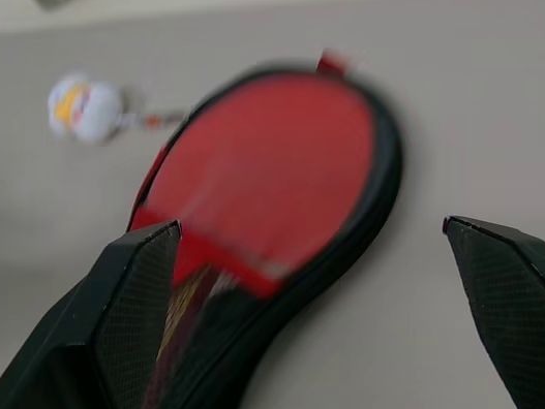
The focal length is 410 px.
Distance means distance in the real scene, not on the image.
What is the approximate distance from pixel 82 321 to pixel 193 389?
17.1cm

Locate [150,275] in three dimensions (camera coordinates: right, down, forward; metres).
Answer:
(-0.025, 0.014, 0.082)

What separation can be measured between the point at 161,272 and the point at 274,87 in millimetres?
246

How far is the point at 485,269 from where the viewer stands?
8.8 cm

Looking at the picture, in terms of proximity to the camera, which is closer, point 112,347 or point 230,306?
point 112,347

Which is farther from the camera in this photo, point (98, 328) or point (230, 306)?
point (230, 306)

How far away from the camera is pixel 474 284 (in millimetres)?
93

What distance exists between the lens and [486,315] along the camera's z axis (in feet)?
0.286

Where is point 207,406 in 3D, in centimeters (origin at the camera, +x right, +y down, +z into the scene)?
(-3.4, 10.4, 21.1)

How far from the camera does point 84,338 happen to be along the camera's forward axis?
5.8 cm

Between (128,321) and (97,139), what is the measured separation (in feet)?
1.061

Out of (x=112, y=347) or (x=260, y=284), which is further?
(x=260, y=284)

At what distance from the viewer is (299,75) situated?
0.309 metres

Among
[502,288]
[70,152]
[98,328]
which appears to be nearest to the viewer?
[98,328]

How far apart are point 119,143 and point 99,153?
20 millimetres

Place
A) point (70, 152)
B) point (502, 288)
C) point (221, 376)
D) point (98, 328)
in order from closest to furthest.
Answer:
point (98, 328) → point (502, 288) → point (221, 376) → point (70, 152)

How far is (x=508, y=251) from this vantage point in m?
0.078

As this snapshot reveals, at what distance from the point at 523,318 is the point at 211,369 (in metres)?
0.174

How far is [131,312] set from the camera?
0.235 feet

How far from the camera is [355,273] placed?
235mm

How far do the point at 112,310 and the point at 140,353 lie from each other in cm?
1.6

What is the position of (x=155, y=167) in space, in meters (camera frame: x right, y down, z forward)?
(-0.088, -0.028, 0.306)

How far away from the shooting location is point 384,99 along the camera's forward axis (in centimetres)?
27.8
